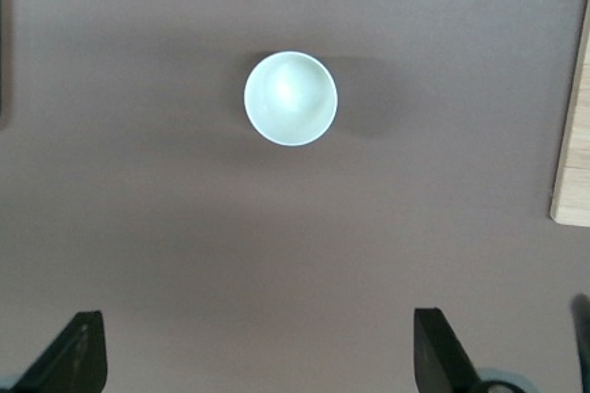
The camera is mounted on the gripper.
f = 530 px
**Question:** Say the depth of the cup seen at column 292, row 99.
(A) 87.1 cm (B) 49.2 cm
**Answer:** B

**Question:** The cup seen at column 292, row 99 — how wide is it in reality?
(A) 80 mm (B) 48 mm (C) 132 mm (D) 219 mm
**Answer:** A

